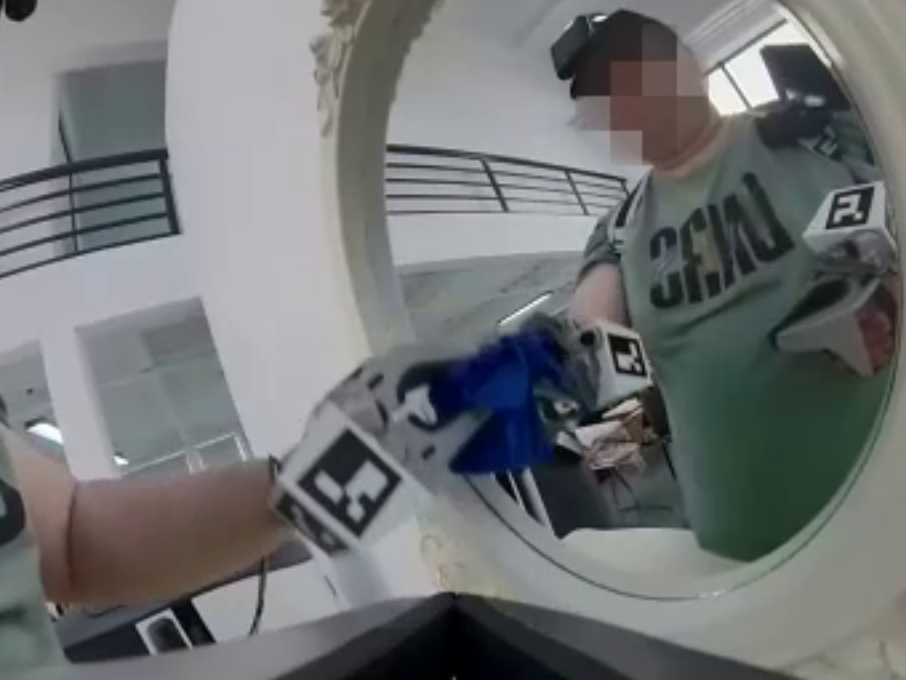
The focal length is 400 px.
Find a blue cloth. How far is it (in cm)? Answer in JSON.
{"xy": [510, 374], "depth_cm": 30.9}
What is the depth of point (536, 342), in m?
0.32
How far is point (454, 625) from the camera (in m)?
0.10
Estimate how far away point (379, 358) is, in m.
0.30
